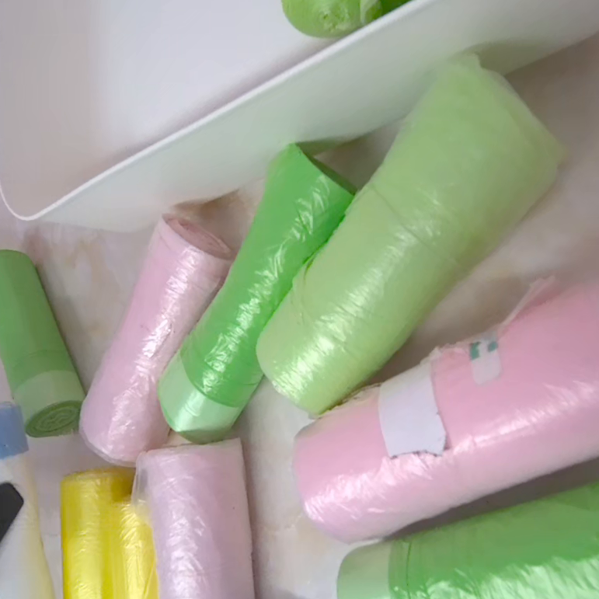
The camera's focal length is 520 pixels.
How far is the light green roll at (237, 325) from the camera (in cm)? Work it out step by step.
True size ≈ 14.6 cm
Opposite edges: (182, 435), (320, 165)
Size in the image = √((320 - 182)² + (435 - 165)²) = 303 px
Depth = focal length × true size / size in the image = 520 × 14.6 / 303 = 25.1 cm
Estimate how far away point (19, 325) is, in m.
0.390
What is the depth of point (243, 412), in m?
0.301
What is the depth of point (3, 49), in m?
0.329
